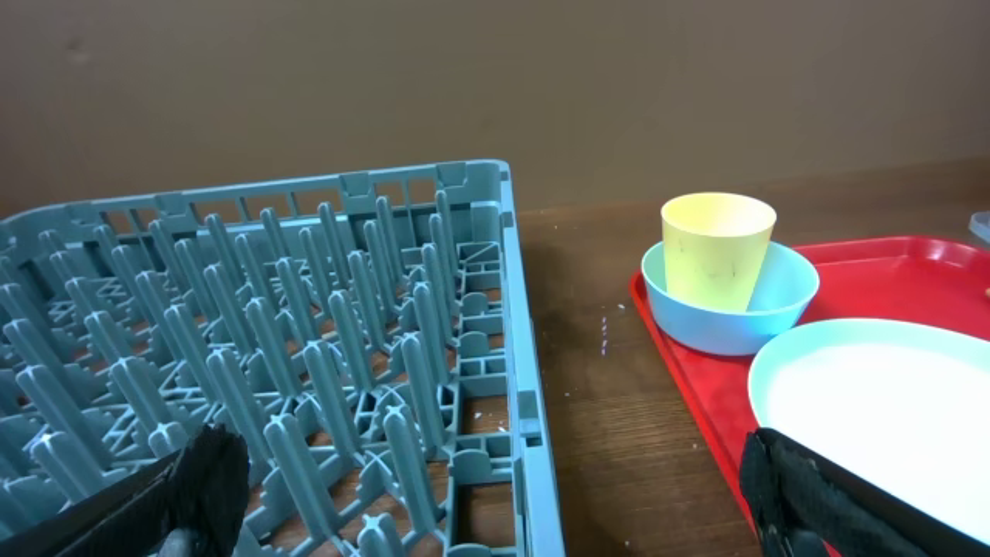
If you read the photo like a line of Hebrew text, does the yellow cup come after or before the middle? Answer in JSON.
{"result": "before"}
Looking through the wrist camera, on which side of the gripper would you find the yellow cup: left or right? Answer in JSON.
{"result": "right"}
